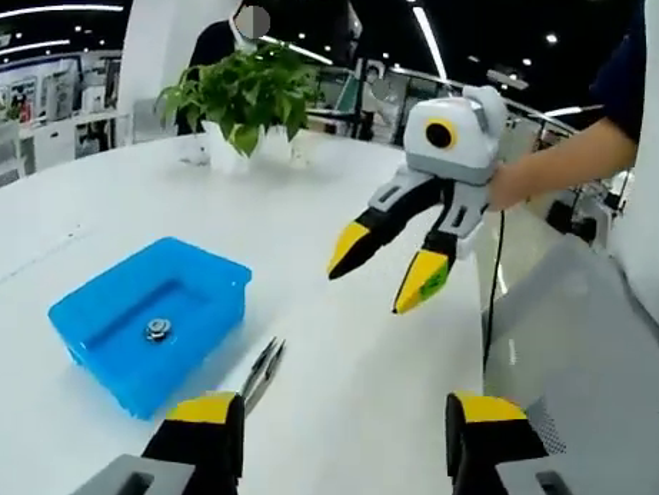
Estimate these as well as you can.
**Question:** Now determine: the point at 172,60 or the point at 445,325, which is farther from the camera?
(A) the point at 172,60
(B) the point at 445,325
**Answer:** (A) the point at 172,60

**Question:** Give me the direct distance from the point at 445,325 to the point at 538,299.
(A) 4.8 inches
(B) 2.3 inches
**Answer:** (A) 4.8 inches

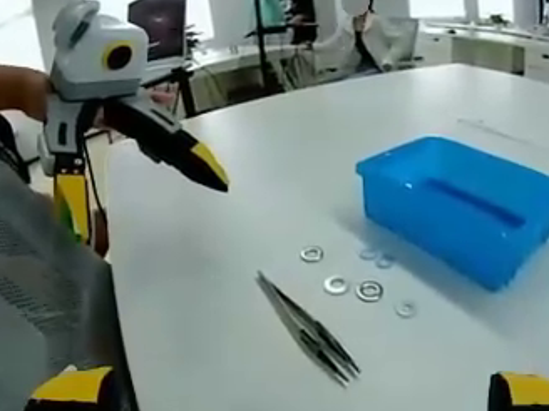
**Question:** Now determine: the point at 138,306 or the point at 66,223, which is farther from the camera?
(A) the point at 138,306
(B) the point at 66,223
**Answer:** (A) the point at 138,306

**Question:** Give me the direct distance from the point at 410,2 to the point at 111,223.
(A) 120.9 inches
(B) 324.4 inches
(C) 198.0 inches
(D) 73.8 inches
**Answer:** (C) 198.0 inches

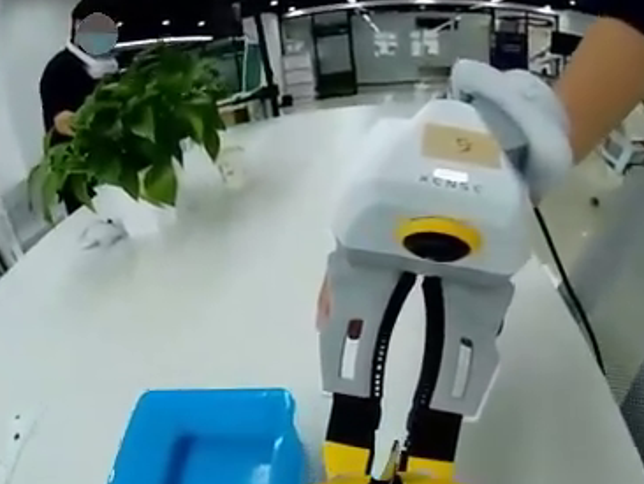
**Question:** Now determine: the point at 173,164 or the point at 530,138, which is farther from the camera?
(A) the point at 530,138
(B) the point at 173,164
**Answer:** (B) the point at 173,164

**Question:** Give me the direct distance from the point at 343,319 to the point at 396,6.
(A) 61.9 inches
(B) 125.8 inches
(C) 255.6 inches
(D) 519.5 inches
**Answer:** (C) 255.6 inches

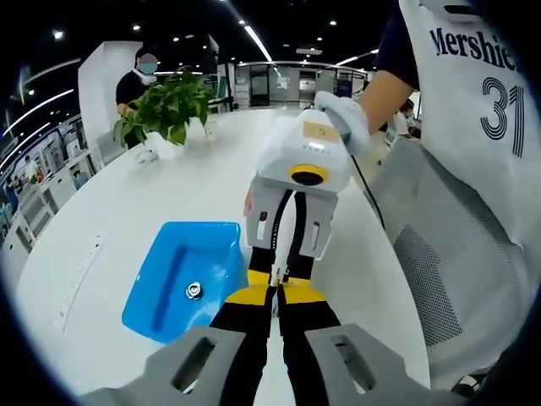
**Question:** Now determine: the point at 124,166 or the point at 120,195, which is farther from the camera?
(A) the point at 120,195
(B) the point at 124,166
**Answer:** (B) the point at 124,166

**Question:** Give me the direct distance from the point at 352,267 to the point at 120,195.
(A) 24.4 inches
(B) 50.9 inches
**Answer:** (A) 24.4 inches

